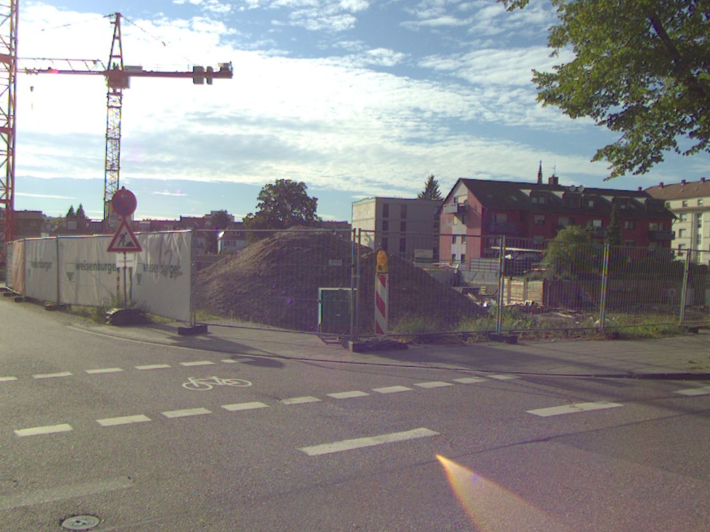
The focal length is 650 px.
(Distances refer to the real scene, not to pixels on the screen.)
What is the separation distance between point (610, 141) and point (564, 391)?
11959mm

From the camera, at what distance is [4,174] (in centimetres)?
4062

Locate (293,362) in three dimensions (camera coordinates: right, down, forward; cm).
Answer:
(-94, 137, 957)

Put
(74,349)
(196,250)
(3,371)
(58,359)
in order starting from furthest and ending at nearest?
1. (196,250)
2. (74,349)
3. (58,359)
4. (3,371)

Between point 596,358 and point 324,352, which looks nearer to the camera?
point 324,352

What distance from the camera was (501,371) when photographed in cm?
966

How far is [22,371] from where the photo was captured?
25.7ft

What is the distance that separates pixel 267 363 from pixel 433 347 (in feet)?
10.8

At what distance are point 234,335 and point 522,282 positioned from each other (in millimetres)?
67314

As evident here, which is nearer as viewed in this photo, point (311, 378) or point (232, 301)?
point (311, 378)

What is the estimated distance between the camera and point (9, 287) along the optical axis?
22.1 meters

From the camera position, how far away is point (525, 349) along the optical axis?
38.5ft

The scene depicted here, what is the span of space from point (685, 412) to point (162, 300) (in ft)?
31.5

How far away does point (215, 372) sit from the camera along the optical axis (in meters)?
8.47

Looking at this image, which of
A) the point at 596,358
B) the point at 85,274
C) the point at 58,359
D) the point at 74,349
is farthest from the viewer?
the point at 85,274

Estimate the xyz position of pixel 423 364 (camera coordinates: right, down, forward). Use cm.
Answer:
(96, 140, 990)

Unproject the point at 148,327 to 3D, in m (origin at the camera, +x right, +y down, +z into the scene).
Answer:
(-4.18, 1.20, 12.66)

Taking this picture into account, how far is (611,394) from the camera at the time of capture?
8517 mm

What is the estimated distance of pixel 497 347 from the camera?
1184 cm

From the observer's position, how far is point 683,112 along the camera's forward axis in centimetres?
1555

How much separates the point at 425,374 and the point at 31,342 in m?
6.63

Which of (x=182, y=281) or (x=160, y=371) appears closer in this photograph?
(x=160, y=371)

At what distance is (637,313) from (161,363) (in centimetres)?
1298
